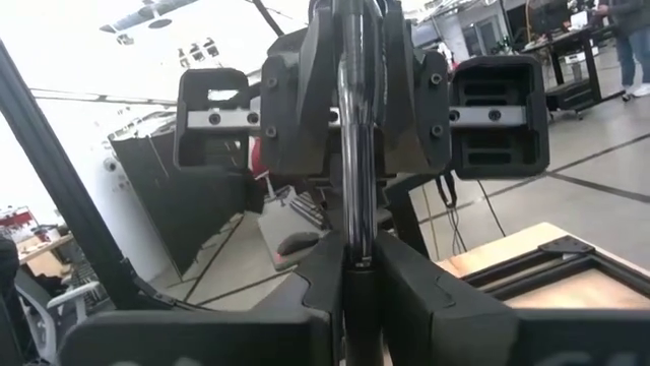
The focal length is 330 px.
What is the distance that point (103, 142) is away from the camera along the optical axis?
3.49 meters

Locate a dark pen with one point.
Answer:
(354, 153)

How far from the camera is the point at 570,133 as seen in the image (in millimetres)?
3633

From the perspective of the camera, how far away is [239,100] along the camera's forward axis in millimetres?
175

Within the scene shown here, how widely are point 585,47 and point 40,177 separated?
5398mm

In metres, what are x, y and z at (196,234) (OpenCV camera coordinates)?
(-1.523, 0.580, 3.883)

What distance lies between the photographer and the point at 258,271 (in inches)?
123.77

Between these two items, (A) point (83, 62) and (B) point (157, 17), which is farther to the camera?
(B) point (157, 17)

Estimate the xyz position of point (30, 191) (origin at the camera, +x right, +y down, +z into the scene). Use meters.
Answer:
(-2.799, 0.061, 3.101)

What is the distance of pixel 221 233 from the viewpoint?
176.02 inches

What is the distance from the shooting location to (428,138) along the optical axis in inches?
5.45

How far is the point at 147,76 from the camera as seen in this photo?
3.71 m

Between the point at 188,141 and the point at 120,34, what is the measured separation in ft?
13.85

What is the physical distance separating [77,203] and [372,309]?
21.66 inches

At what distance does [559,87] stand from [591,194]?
8.074 feet

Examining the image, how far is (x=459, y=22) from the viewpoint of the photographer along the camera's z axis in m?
4.41

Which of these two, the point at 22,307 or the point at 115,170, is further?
the point at 115,170
